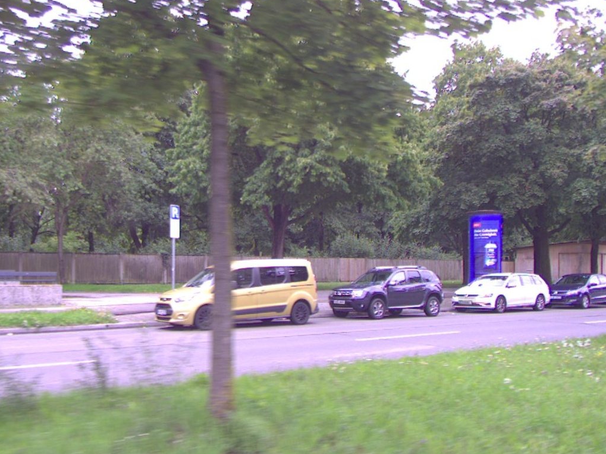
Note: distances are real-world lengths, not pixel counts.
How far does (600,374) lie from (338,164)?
18.6m

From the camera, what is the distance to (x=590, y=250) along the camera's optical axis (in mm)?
50733

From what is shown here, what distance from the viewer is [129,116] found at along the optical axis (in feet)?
17.1

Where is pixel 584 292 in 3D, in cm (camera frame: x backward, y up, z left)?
(-2662, -266, -1148)

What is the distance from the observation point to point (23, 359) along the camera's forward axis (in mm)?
8205

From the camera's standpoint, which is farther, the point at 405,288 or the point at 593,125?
the point at 593,125

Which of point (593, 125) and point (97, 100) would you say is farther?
point (593, 125)

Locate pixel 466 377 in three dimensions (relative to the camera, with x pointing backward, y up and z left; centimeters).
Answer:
(-616, -145, -160)

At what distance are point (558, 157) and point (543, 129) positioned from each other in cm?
684

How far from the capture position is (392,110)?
4175mm

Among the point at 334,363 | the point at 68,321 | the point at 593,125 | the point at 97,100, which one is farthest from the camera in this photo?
the point at 593,125

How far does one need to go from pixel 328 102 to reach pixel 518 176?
2837cm

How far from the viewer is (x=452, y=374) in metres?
6.51

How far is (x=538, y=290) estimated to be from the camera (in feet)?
82.0

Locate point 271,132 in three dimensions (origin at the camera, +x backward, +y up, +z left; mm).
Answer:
(-5560, 851, 311)

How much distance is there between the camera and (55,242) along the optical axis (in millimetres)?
32989

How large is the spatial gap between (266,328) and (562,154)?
820 inches

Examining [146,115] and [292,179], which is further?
[292,179]

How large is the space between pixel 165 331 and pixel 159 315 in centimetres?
221

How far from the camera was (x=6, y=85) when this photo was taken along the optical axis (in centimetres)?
386

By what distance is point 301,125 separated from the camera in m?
4.84

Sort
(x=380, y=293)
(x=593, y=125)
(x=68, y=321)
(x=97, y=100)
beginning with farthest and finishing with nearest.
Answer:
(x=593, y=125) > (x=380, y=293) > (x=68, y=321) > (x=97, y=100)

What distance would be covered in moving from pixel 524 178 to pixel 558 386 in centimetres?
2583
